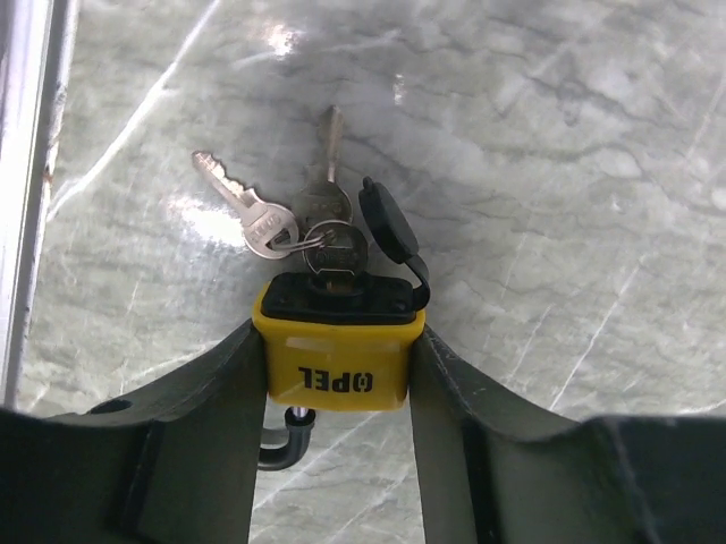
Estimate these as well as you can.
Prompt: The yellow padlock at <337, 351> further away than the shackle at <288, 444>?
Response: No

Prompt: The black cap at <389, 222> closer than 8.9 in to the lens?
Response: Yes

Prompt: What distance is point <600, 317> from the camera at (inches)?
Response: About 6.3 in

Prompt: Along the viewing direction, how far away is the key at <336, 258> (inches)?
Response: About 5.2 in

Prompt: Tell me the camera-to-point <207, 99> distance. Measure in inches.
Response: About 4.9 in

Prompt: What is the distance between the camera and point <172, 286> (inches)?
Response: About 5.8 in

